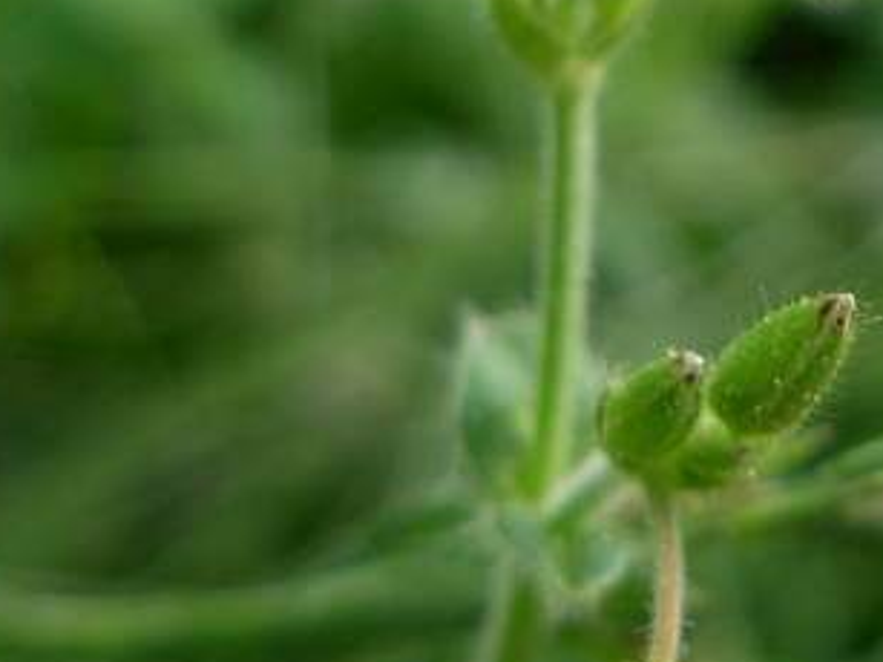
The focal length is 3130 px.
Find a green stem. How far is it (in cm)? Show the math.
Pixel: (565, 277)
Edge pixels: (547, 496), (582, 70)
Apparent size = √((582 − 547)² + (496 − 70)²) = 427 px
Physical size ≈ 1.2 cm
Distance = focal length × physical size ÷ apparent size = 3130 × 1.2 ÷ 427 = 8.8 cm
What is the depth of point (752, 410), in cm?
8.2
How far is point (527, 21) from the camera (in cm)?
8.9
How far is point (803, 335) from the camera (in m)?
0.081
